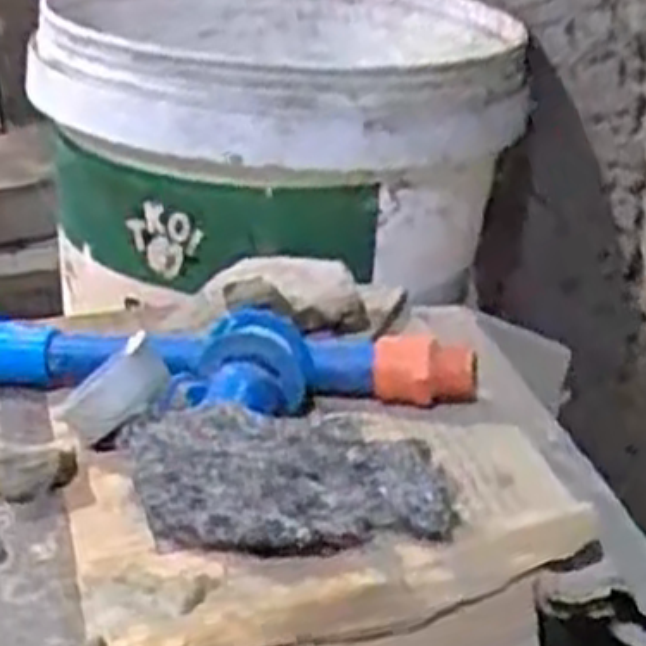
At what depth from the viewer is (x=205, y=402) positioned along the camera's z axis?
18.24 inches

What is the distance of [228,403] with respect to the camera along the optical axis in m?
0.454

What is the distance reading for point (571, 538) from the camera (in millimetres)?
424

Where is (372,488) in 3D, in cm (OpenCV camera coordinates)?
(1.6, 5.4, 41.6)

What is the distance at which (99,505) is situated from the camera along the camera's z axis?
1.486ft

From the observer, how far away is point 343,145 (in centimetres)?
67.6

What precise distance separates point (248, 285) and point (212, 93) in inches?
7.18

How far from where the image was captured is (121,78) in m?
0.705

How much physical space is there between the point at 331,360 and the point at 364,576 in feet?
0.383

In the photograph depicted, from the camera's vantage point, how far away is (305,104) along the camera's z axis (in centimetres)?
66.1

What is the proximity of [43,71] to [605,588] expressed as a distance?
1.573ft

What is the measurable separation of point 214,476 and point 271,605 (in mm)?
54

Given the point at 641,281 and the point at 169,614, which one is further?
the point at 641,281

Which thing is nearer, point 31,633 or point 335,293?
point 31,633

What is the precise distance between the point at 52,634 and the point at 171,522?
60 mm

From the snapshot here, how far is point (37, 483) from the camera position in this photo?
46.4cm

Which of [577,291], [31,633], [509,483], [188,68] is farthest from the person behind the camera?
[577,291]

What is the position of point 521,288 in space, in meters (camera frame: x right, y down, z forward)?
(0.124, -0.021, 0.811)

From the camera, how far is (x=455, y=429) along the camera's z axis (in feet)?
1.600

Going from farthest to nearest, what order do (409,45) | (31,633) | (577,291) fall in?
1. (409,45)
2. (577,291)
3. (31,633)

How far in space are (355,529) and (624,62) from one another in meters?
0.358

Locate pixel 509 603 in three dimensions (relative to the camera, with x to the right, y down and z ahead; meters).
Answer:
(0.060, 0.092, 0.416)

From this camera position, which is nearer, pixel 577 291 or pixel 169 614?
pixel 169 614
